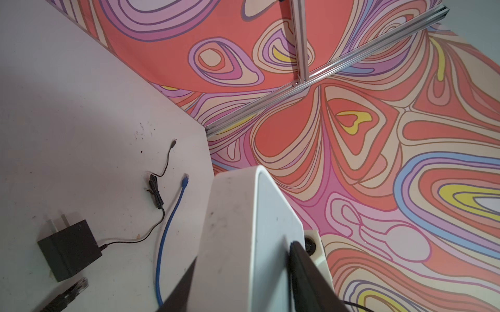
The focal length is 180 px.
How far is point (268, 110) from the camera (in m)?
0.742
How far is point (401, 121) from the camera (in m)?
0.554
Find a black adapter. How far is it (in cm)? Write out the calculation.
Pixel: (70, 248)
Endpoints: (61, 230), (80, 270)
Size in the image = √((80 − 61)² + (270 − 230)²) = 44 px
Physical size ≈ 4.9 cm
Distance from the camera = focal length × physical size ÷ size in the image = 180 × 4.9 ÷ 44 = 20.0 cm
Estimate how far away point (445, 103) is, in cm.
52.6
